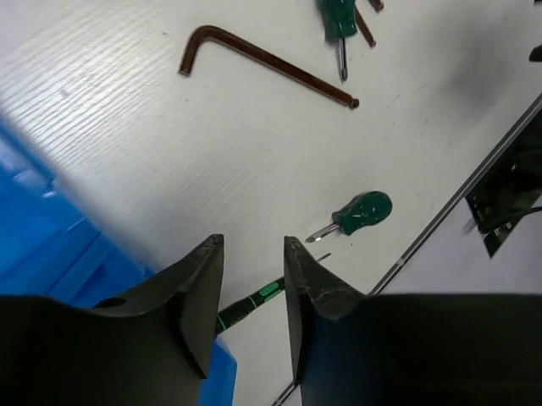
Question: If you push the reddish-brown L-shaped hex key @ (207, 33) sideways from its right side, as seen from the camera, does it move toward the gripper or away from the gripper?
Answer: away from the gripper

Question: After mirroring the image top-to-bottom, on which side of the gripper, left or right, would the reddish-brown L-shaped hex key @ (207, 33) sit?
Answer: left

